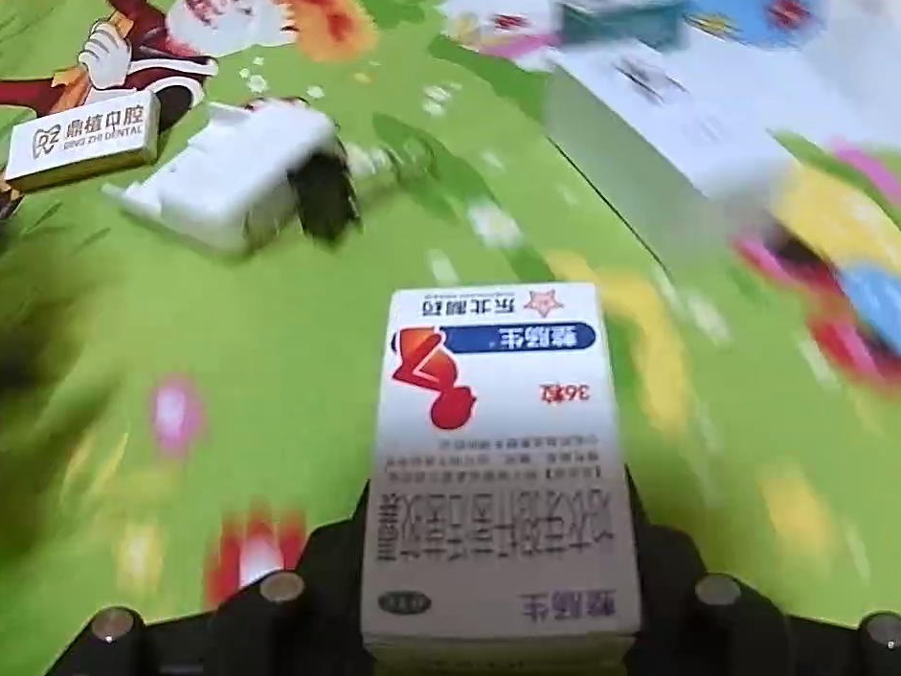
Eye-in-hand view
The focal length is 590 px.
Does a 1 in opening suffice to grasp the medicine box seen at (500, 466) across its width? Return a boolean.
False
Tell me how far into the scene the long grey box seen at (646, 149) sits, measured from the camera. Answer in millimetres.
Approximately 161 mm.
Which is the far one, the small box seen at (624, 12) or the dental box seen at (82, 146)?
The small box.
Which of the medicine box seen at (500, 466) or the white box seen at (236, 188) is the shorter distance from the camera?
The medicine box.
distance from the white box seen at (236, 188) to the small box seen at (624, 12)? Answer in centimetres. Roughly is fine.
Approximately 19 cm.
